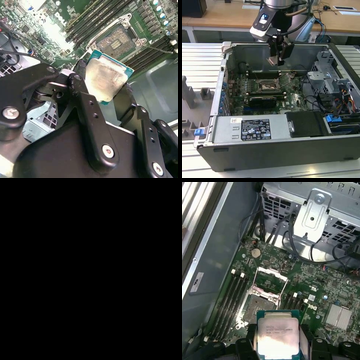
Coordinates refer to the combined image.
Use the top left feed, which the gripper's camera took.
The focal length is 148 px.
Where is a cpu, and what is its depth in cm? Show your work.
Location: (105, 79)
Edges: (86, 68), (120, 88)
Span in the image = √((120 − 86)² + (88 − 68)²) = 39 px
True span ≈ 4.1 cm
Distance from the camera = focal length × true span ÷ span in the image = 148 × 4.1 ÷ 39 = 15.6 cm
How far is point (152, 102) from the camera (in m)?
0.255
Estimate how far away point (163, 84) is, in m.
0.268
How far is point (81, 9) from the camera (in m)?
0.252
